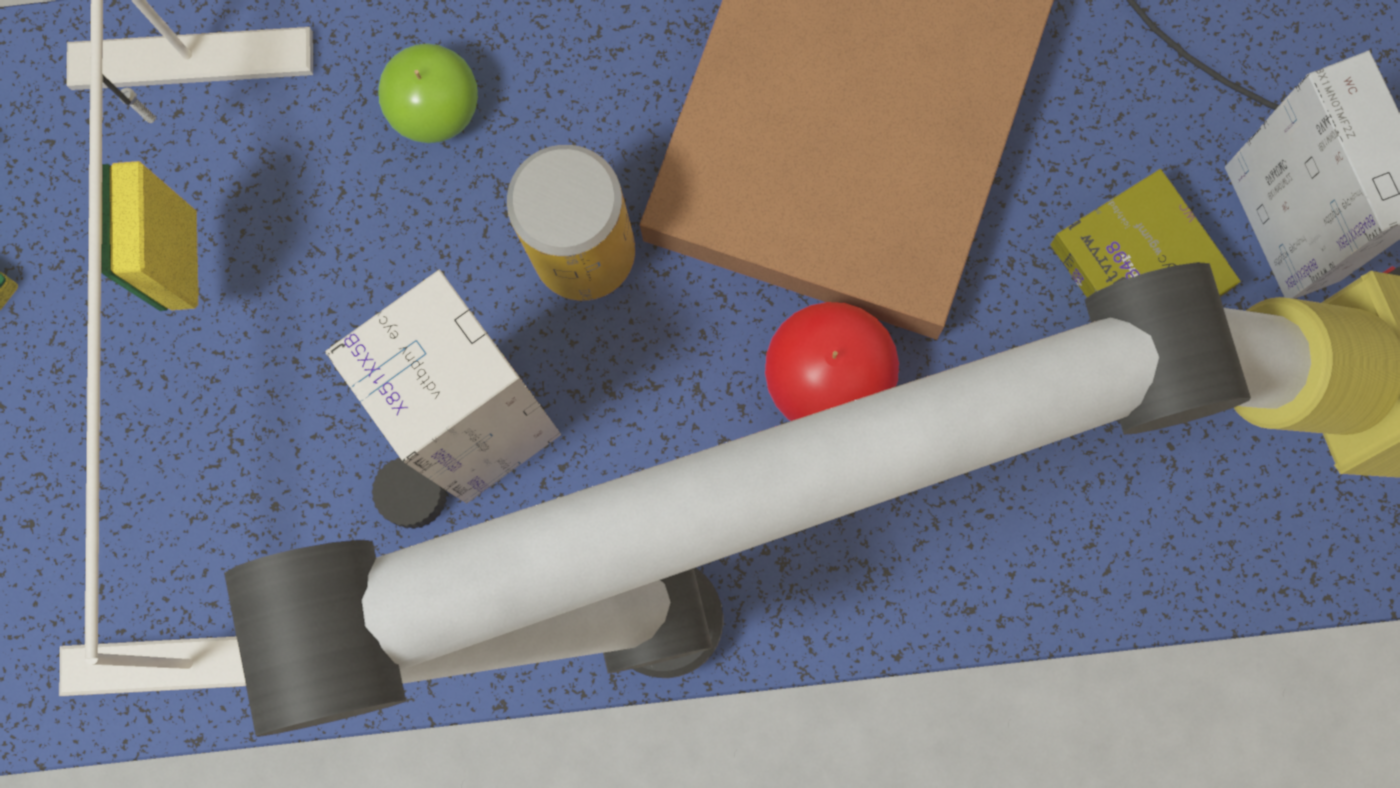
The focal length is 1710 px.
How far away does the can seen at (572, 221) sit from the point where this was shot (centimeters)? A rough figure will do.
98 cm
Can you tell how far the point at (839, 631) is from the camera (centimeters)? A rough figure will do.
105 cm
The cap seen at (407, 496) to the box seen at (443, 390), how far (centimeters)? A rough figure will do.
18 cm
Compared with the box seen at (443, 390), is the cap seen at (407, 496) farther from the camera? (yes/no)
yes
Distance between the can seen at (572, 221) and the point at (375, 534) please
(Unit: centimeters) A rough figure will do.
25 cm
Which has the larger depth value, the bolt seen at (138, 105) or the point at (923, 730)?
the point at (923, 730)
